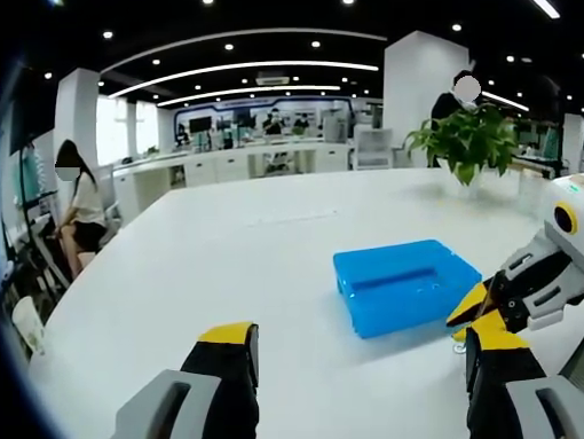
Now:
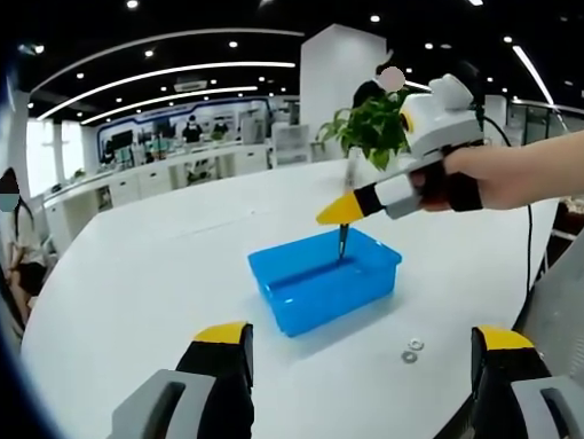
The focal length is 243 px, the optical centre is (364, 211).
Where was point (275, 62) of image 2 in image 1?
[358, 64]
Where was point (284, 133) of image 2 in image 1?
[367, 135]
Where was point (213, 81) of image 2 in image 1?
[295, 78]
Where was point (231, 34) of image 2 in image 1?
[314, 35]
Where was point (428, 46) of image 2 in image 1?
[510, 59]
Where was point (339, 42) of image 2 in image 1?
[422, 49]
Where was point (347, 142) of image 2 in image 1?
[432, 153]
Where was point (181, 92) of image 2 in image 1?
[263, 85]
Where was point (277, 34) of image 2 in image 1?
[360, 38]
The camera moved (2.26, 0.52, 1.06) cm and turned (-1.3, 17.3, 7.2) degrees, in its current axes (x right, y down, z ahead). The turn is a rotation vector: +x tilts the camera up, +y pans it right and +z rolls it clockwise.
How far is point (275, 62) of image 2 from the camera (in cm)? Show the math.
In image 1: (358, 64)
Lens distortion: too large to triangulate
Depth ≈ 407.8 cm
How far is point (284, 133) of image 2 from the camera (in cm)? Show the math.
In image 1: (367, 135)
Lens distortion: too large to triangulate
Depth ≈ 277.1 cm
